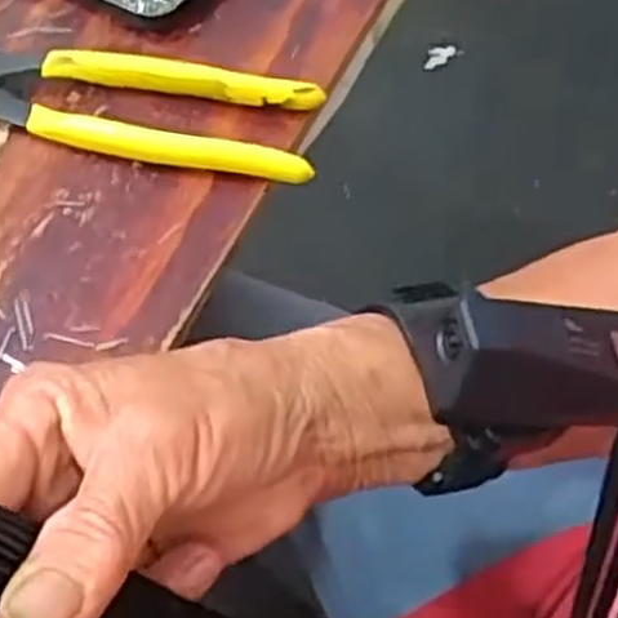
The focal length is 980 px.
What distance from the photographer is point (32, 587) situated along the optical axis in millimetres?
232

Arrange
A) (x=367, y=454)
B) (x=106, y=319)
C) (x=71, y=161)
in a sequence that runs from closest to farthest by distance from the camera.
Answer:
1. (x=367, y=454)
2. (x=106, y=319)
3. (x=71, y=161)

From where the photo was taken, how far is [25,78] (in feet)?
1.301

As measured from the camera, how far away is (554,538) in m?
0.454

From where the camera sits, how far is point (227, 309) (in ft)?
1.779

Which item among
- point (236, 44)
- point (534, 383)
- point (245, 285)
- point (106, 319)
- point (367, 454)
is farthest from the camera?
point (245, 285)

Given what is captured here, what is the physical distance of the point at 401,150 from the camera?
4.859ft

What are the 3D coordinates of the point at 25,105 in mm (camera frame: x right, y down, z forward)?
(-119, -85, 398)

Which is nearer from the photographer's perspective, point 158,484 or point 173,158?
point 158,484

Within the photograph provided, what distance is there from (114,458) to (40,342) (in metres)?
0.110

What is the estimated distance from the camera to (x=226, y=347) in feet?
0.951

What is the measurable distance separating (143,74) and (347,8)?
106 millimetres

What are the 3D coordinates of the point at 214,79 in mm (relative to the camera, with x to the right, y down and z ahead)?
(-39, -96, 403)

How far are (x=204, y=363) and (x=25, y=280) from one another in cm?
11.1

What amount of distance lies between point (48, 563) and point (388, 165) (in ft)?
4.241

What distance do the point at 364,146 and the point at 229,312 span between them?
0.960 meters

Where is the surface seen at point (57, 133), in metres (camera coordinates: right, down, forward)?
(-0.102, -0.071, 0.386)

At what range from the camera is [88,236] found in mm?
375

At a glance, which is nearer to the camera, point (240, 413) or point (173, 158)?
point (240, 413)

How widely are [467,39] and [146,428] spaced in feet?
4.163

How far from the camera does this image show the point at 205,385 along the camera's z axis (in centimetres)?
27.4

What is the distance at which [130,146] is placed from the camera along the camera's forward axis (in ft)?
1.259

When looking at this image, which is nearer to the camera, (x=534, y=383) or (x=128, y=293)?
(x=534, y=383)
